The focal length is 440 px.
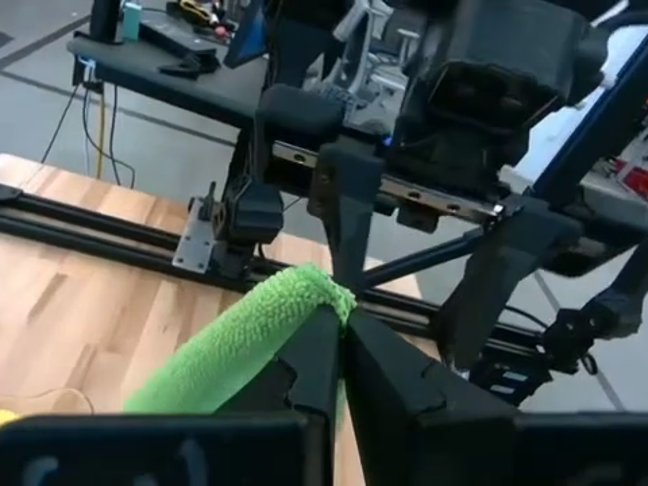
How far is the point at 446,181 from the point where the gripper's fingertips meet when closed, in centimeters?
11.6

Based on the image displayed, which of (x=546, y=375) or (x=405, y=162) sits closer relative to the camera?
(x=405, y=162)

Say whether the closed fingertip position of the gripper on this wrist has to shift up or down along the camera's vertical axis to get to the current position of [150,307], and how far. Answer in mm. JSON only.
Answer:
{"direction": "down", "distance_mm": 64}

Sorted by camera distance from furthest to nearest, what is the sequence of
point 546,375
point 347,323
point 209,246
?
point 546,375
point 209,246
point 347,323

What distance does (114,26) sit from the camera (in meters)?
0.780

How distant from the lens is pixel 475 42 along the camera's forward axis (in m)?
0.164

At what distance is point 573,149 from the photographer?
53.0 cm

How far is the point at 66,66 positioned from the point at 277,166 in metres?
3.272

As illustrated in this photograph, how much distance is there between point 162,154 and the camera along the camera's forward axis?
240.4 centimetres

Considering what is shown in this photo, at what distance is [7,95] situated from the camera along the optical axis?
231.8 centimetres

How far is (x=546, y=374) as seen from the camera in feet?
2.554

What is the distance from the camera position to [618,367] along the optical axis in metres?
2.418

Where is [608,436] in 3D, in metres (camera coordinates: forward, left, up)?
(0.036, -0.023, -0.016)

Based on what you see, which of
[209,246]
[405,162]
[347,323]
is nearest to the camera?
[347,323]

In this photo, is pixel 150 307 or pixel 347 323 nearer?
pixel 347 323

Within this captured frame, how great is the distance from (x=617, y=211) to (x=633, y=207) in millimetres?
10

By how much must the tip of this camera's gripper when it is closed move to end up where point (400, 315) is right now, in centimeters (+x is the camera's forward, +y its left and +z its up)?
(61.4, -12.0, -9.8)

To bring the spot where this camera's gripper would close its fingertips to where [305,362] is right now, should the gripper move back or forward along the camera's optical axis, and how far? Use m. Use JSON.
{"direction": "back", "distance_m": 0.036}

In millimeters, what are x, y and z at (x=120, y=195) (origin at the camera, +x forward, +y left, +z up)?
(712, 340, 80)

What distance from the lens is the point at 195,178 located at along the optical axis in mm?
2335

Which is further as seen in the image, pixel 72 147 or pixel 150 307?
pixel 72 147

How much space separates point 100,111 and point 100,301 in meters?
0.713

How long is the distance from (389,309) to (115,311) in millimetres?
418

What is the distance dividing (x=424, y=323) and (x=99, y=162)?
96.6cm

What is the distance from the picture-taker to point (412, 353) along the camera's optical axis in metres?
0.079

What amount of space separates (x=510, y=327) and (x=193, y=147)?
2215mm

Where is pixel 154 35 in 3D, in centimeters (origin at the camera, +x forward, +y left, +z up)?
(79.7, 31.6, 38.7)
